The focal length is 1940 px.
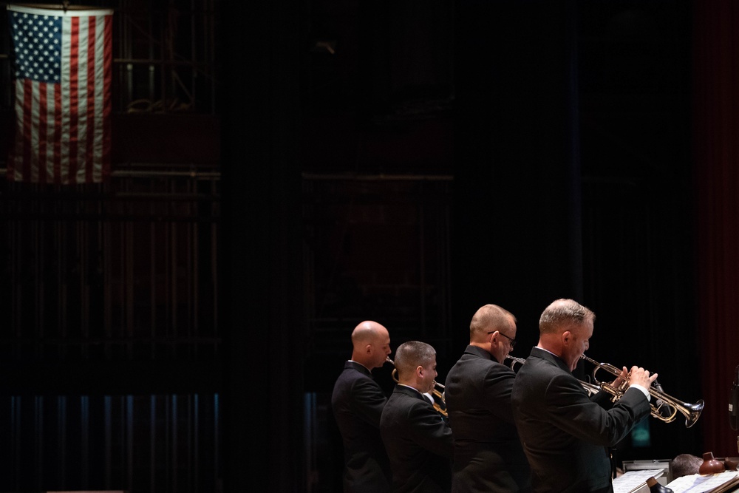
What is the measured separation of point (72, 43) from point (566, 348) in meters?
10.8

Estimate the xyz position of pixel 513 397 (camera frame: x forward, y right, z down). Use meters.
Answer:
(7.61, 0.56, 0.59)

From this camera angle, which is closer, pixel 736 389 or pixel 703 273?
pixel 736 389

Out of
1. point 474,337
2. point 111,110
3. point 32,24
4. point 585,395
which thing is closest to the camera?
point 585,395

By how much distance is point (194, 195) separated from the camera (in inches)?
811

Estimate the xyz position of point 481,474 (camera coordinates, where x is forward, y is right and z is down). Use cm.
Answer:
(836, 48, 98)

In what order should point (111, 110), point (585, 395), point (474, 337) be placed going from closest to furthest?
point (585, 395) → point (474, 337) → point (111, 110)

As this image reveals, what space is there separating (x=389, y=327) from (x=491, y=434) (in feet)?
44.2

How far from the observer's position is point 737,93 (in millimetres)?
17281

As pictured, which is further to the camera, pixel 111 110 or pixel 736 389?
pixel 111 110

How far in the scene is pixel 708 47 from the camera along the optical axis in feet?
60.0

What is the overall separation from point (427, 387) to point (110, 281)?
1163 centimetres

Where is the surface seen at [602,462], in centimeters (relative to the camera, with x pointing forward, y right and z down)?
(741, 89, 82)

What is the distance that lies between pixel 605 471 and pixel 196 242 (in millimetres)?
14399

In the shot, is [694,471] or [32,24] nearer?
[694,471]

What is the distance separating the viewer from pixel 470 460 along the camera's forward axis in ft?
27.8

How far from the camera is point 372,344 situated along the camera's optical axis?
11125 mm

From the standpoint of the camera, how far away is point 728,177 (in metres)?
17.7

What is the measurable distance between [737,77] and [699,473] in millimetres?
8989

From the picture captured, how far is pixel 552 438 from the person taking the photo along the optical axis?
7309mm

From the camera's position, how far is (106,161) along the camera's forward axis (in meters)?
17.9

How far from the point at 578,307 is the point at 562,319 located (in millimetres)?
81

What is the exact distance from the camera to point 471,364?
857 centimetres
